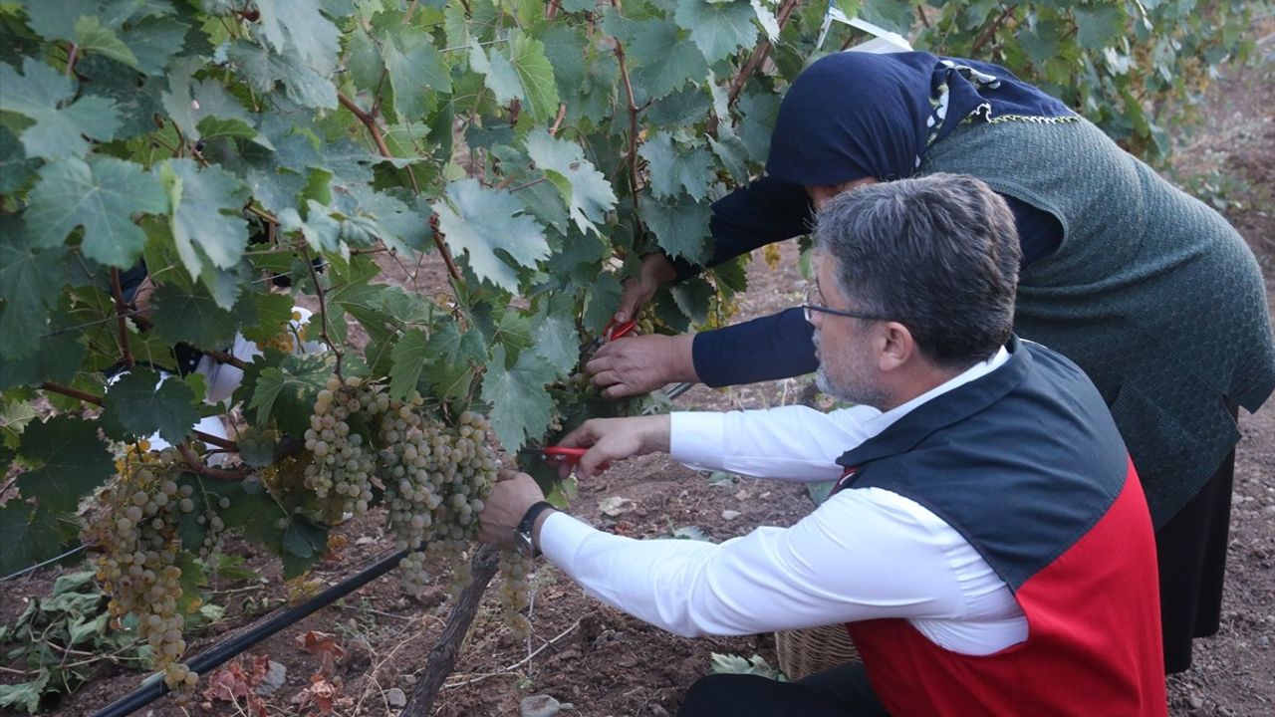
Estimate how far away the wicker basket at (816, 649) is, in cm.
302.0
